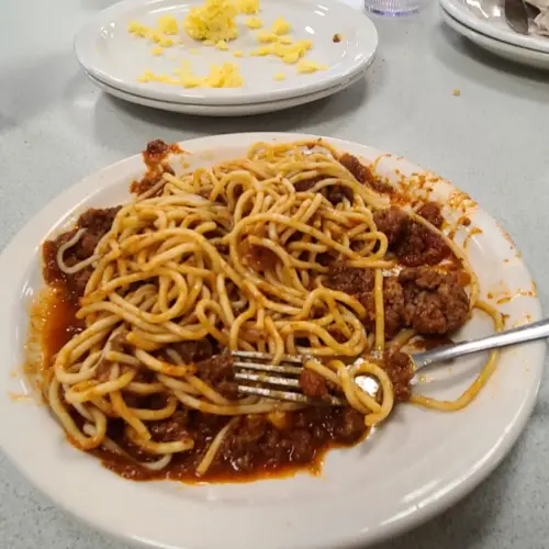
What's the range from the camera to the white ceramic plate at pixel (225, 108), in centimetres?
around 60.9 cm
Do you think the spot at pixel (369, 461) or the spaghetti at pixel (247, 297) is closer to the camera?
the spot at pixel (369, 461)
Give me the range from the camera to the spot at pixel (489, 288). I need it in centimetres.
around 47.0 cm
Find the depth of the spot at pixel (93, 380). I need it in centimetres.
around 44.1 cm
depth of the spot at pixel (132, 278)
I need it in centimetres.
around 47.7 cm
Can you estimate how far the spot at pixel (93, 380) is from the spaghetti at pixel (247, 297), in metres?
around 0.093 m
